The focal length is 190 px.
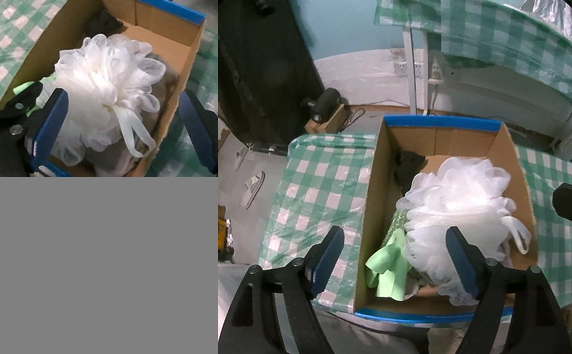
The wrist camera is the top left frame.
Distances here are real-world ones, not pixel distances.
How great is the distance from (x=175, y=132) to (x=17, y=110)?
0.857 ft

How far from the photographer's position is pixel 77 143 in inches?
9.03

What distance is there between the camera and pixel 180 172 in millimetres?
289

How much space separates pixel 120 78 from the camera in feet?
0.737

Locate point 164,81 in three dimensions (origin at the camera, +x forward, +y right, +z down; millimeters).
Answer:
(299, 90, -10)

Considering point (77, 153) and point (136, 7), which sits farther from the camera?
point (136, 7)

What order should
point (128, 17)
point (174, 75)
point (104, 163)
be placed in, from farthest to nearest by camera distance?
1. point (128, 17)
2. point (174, 75)
3. point (104, 163)

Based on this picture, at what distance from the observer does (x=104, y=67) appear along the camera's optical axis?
224 mm

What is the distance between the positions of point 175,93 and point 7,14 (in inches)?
18.09

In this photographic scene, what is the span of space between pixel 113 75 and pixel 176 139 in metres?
0.176

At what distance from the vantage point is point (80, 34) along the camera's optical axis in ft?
1.251

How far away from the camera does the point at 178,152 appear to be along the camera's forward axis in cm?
29.7

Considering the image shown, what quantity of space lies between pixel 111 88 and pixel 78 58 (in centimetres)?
5.8

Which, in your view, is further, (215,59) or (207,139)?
(215,59)

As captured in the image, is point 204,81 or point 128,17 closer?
point 204,81

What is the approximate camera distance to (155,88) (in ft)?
0.961

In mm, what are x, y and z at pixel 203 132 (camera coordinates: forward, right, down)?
(83, 44, 23)

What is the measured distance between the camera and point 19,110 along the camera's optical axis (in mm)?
141

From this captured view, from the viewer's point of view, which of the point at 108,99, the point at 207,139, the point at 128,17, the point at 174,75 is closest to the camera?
the point at 207,139

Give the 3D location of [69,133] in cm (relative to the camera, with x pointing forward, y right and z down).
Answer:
(22.4, -4.7, 5.6)

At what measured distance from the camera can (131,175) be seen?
0.284 m

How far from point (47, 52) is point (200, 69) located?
284 mm
